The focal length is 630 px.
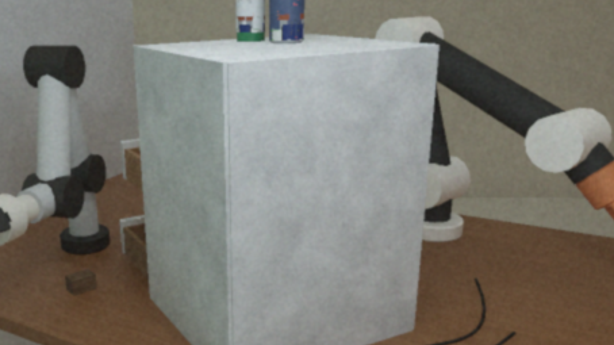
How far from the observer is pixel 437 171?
135.7cm

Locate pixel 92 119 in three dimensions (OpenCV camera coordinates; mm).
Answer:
(-600, -150, 1714)

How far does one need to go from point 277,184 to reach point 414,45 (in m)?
0.282

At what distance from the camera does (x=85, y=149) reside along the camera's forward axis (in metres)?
1.230

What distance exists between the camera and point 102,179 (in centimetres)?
128.0

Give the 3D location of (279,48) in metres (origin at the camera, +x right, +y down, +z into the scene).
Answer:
(-0.040, -0.175, 0.902)

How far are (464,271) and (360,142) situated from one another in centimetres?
50.0

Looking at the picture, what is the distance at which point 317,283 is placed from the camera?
0.888m

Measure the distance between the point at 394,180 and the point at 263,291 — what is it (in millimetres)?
247

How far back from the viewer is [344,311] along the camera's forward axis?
932mm

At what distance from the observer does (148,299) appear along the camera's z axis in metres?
1.086

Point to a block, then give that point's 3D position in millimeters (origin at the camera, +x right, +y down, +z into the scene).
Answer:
[80,282], at (-409, 198, 1089)

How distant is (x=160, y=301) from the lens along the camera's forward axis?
1.048 meters

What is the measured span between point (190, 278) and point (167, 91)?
0.903 feet

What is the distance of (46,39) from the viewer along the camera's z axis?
1.528 m
